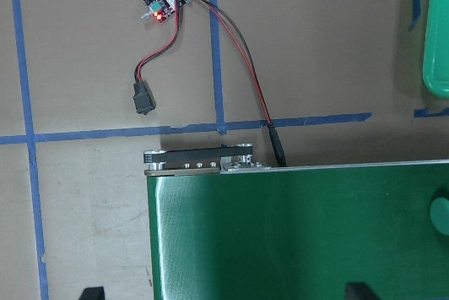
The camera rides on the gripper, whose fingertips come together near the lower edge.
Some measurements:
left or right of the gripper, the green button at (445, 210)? Right.
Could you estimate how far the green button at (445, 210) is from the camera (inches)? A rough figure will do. Roughly 16 in.
